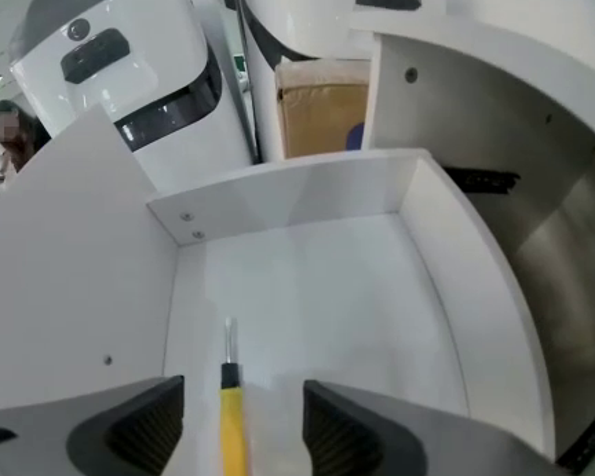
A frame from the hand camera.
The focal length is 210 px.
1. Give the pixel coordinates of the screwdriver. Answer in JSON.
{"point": [234, 442]}
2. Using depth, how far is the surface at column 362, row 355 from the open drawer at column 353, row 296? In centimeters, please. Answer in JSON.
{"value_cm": 5.5}
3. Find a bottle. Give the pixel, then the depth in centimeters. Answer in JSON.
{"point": null, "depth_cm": null}
